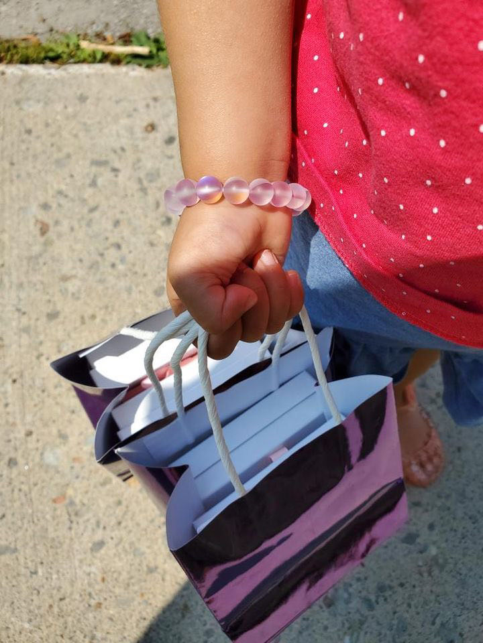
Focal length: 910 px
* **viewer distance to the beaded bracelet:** 0.383 metres
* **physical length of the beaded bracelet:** 0.062 metres
